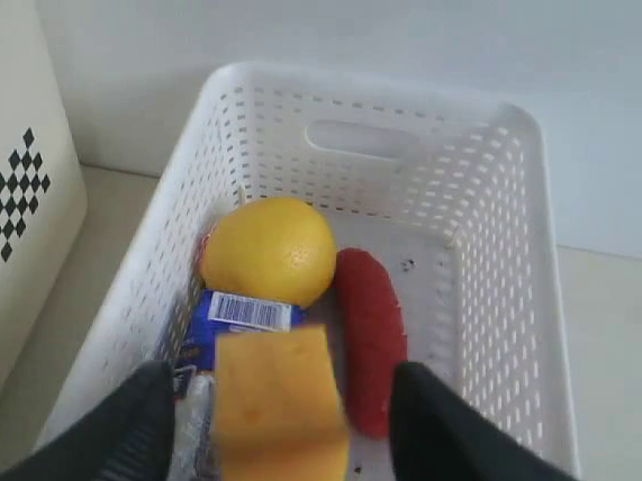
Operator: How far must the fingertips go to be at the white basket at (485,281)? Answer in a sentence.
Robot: The gap from the gripper tips to the white basket at (485,281) is around 6 in.
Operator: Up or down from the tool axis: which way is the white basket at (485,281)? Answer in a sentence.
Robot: In the tool frame, pointing straight at the white basket at (485,281) requires the gripper to move down.
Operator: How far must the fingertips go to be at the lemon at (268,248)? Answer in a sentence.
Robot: The gap from the gripper tips to the lemon at (268,248) is around 5 in.
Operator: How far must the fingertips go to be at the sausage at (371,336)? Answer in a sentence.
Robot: The gap from the gripper tips to the sausage at (371,336) is around 5 in.
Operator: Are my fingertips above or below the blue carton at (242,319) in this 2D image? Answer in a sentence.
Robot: The fingertips appear below the blue carton at (242,319) in the 2D image.
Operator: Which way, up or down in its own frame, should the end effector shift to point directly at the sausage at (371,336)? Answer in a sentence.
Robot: In gripper coordinates, pointing straight at the sausage at (371,336) requires the gripper to move down.
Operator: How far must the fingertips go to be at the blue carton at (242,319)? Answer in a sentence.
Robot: The gap from the gripper tips to the blue carton at (242,319) is around 4 in.
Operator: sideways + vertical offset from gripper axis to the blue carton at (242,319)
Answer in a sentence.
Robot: The in-plane displacement from the gripper axis to the blue carton at (242,319) amounts to 1 in to the left and 1 in down.
